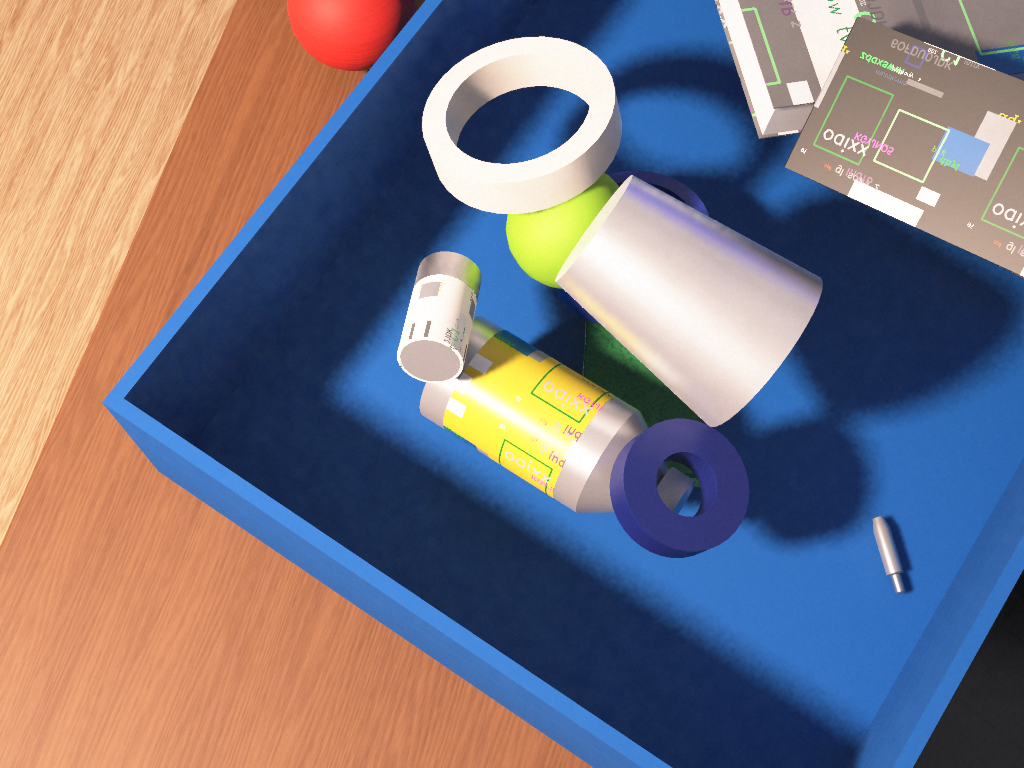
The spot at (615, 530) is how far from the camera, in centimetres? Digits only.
78.7
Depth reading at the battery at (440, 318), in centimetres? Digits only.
70.3
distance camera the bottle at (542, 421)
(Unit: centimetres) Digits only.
72.0
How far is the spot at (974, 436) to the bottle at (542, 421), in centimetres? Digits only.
25.7
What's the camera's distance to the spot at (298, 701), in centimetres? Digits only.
76.0
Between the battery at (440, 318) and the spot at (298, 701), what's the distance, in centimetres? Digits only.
22.0
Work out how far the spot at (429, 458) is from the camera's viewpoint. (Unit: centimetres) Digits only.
80.0
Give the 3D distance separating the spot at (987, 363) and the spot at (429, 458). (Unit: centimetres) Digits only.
31.9
